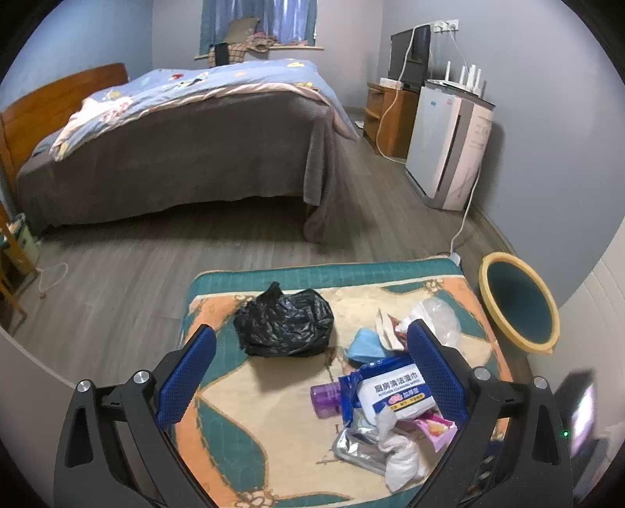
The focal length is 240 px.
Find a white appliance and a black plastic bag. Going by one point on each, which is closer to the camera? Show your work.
White appliance: pixel (454, 120), depth ≈ 76.5 cm
Black plastic bag: pixel (278, 323), depth ≈ 32.5 cm
Compare the depths: 32.5 < 76.5
Closer: black plastic bag
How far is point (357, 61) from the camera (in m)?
2.279
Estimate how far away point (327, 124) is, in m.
0.626
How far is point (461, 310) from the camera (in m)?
0.372
